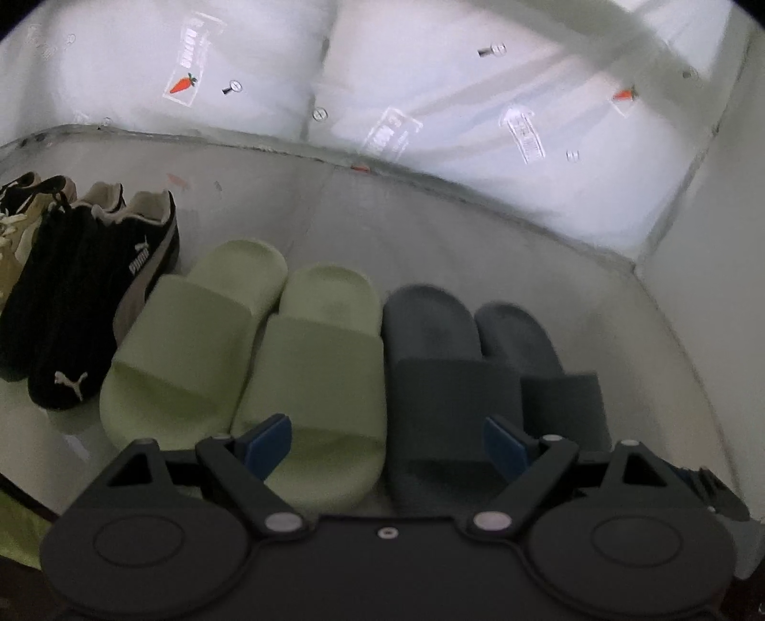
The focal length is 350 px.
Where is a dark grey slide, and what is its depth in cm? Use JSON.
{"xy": [444, 389], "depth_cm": 25.8}
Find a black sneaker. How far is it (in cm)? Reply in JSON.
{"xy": [131, 246], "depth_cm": 24.2}
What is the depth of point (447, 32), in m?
0.473
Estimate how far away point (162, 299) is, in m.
0.221
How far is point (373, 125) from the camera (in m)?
0.632
